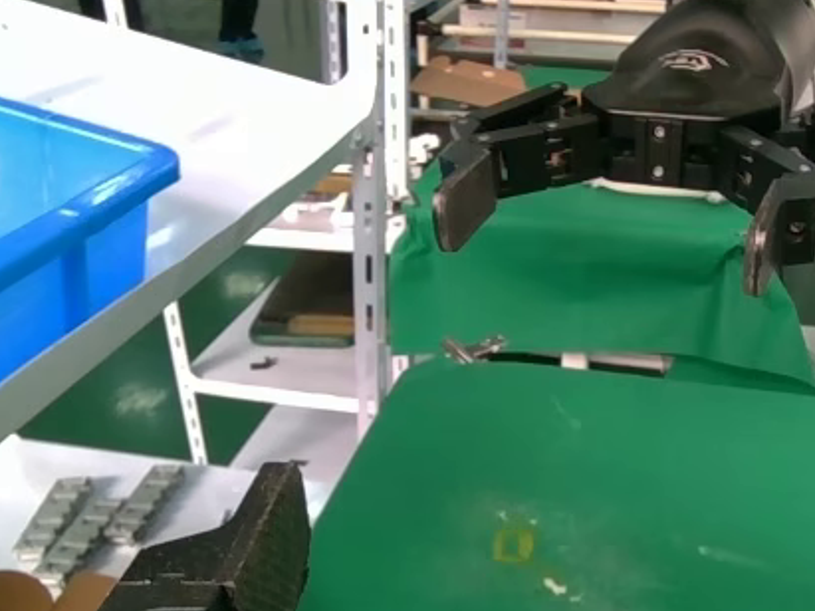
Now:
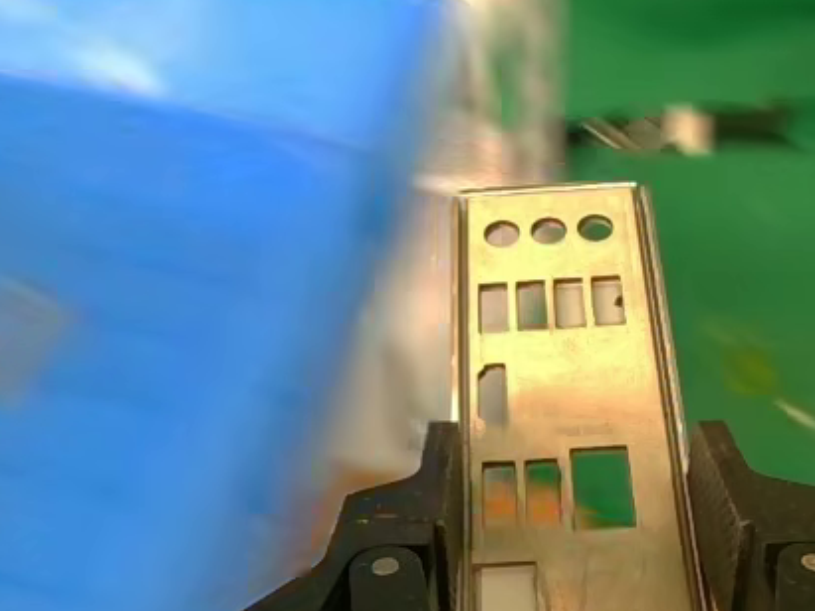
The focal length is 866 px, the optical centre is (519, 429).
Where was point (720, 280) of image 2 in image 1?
[515, 466]
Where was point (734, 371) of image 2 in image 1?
[504, 541]
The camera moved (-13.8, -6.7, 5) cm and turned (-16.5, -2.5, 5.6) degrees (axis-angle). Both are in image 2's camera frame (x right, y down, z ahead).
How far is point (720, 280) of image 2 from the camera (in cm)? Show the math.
Same point in image 1: (515, 466)
Lens distortion: small
With the camera's turn undone = (515, 466) rotated by (16.5, 2.5, -5.6) degrees = (545, 211)
Parallax in x = 545 − 720 = -175 px
Pixels from centre = 545 − 519 = 26 px
Depth = (focal length × move right − pixels from centre × move ahead) ÷ parallax = (866 × (-13.8) − 26 × 5) ÷ (-175) = (-11950.8 − 130) ÷ (-175) = -12080.8 ÷ (-175) = 69.0 cm
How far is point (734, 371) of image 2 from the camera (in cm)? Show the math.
Same point in image 1: (504, 541)
Lens distortion: small
With the camera's turn undone = (504, 541) rotated by (16.5, 2.5, -5.6) degrees = (541, 289)
Parallax in x = 541 − 734 = -193 px
Pixels from centre = 541 − 519 = 22 px
Depth = (focal length × move right − pixels from centre × move ahead) ÷ parallax = (866 × (-13.8) − 22 × 5) ÷ (-193) = (-11950.8 − 110) ÷ (-193) = -12060.8 ÷ (-193) = 62.5 cm
